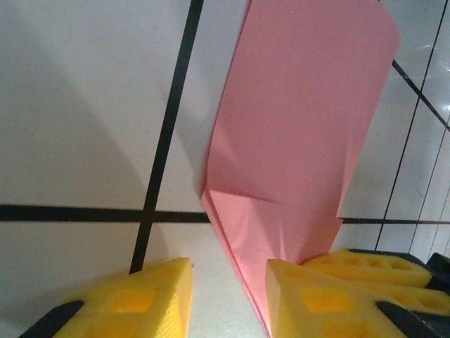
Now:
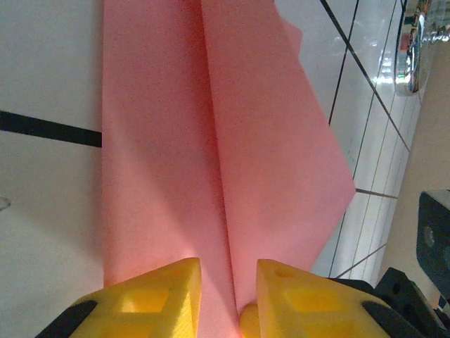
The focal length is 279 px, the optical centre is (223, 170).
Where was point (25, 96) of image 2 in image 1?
[208, 198]
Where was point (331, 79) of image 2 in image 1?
[403, 129]
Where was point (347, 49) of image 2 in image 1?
[419, 99]
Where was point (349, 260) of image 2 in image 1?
hidden
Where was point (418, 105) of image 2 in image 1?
out of view
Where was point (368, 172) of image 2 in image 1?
[437, 203]
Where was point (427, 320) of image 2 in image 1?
out of view
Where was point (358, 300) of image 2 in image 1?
on the gripper
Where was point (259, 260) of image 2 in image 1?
on the gripper
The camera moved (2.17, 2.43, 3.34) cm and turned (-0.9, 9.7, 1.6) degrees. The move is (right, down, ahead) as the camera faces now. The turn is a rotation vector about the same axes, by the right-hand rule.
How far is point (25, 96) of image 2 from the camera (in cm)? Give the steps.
Match in image 1: (208, 198)
Lens distortion: small
Without the rotation = (208, 198) rotated by (0.9, -9.7, -1.6) degrees = (161, 195)
Disparity in x = 161 − 25 = 136 px
Pixels from centre = 161 − 223 = -62 px
Depth = (focal length × move right − pixels from centre × move ahead) / disparity = (279 × 2.17 − (-62) × 3.34) / 136 = (605.43 − (-207.08)) / 136 = 812.51 / 136 = 6.0 cm
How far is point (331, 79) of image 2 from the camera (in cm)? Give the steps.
Match in image 1: (403, 129)
Lens distortion: small
Without the rotation = (403, 129) rotated by (0.9, -9.7, -1.6) degrees = (341, 124)
Disparity in y = 124 − 79 = 45 px
Pixels from centre = 124 − 170 = -46 px
Depth = (focal length × move down − pixels from centre × move ahead) / disparity = (279 × 2.43 − (-46) × 3.34) / 45 = (677.97 − (-153.64)) / 45 = 831.61 / 45 = 18.5 cm
